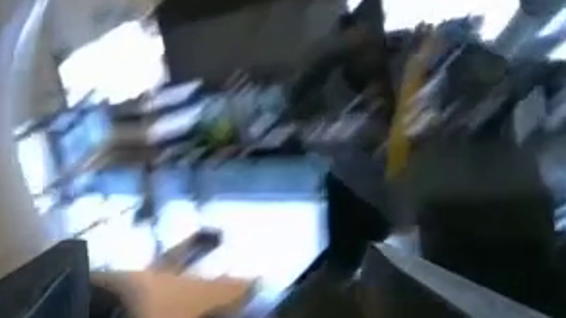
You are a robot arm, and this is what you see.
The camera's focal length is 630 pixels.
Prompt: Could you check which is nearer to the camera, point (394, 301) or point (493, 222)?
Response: point (394, 301)

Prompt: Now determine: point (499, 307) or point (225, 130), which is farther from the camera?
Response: point (225, 130)

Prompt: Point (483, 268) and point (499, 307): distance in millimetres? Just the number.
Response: 165

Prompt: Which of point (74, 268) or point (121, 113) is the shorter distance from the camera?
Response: point (74, 268)

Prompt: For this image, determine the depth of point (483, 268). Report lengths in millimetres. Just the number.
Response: 240

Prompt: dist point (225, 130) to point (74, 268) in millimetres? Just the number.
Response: 2195

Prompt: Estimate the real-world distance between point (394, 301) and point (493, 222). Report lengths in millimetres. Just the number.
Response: 151

